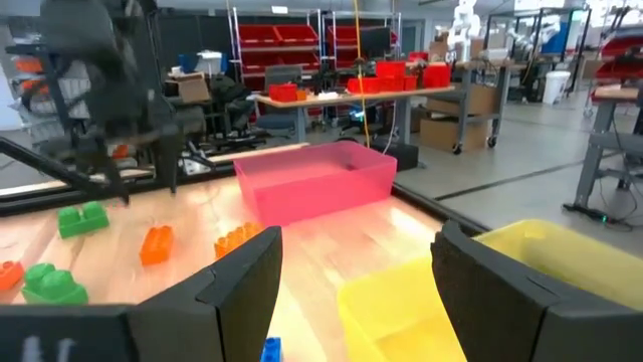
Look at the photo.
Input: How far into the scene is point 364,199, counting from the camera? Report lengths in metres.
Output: 0.538
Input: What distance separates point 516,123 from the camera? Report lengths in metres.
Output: 4.565
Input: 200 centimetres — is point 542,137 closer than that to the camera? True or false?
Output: False.
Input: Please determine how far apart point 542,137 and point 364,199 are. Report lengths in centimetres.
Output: 425.1
